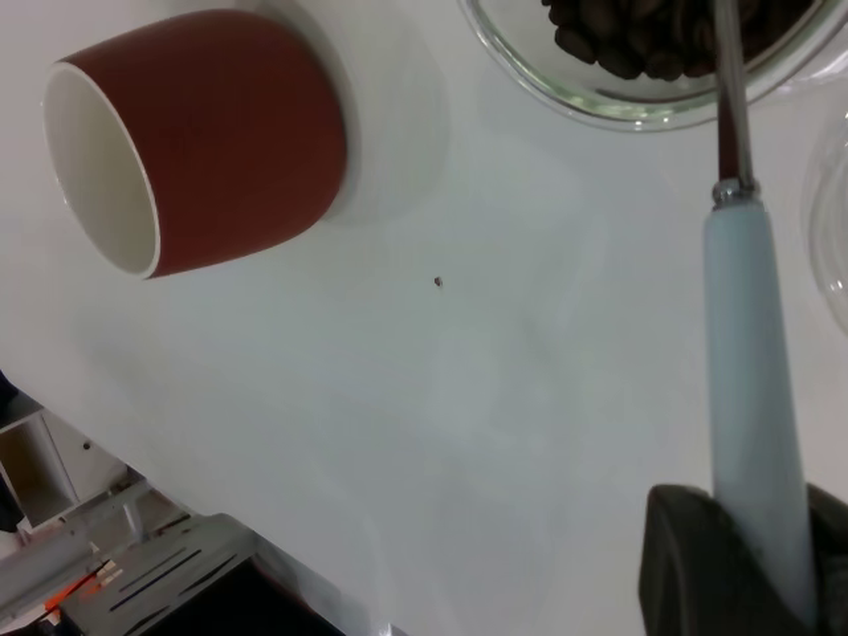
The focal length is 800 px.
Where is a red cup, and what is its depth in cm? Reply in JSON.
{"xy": [195, 129], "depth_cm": 27.4}
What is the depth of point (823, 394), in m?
0.232
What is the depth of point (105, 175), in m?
0.318
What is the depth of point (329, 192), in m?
0.329
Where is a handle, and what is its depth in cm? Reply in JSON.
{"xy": [758, 476], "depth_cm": 10.8}
